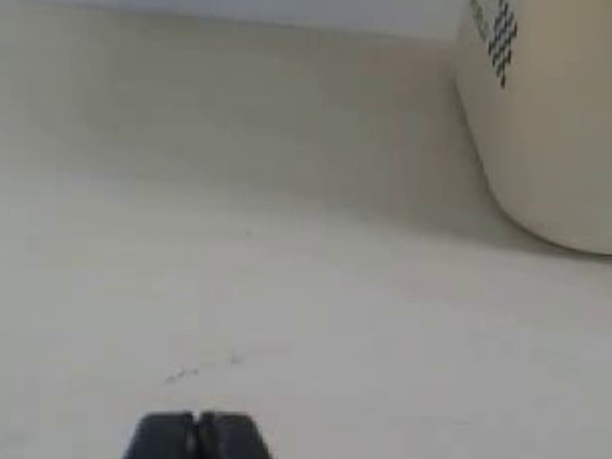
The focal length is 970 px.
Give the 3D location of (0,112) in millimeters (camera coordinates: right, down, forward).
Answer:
(-170, -66, 531)

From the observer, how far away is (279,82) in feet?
1.985

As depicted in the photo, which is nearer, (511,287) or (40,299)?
(40,299)

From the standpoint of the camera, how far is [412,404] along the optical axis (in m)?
0.389

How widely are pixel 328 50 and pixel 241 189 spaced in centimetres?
18.7

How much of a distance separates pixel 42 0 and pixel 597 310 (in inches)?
16.53

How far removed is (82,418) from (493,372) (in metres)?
0.168

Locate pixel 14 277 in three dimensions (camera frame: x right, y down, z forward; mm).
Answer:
(-127, 21, 417)

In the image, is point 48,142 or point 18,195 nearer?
point 18,195

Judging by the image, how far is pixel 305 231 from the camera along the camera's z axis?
18.75 inches

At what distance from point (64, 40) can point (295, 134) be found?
0.174 m

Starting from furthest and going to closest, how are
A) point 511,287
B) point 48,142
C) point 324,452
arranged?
point 48,142, point 511,287, point 324,452

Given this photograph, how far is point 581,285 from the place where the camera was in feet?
1.551

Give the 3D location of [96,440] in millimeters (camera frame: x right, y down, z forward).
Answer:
(-76, 76, 349)

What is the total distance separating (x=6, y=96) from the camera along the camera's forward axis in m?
0.547

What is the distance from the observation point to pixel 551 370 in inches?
16.47

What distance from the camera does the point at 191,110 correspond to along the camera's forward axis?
0.562m

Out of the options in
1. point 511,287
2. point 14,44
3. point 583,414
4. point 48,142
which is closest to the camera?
point 583,414

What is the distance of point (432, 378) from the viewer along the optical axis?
0.403m

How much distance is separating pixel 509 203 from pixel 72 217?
21.5 cm

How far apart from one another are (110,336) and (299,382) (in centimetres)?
7.9

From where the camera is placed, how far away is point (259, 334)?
0.409 m

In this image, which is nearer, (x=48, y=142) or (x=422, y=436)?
(x=422, y=436)
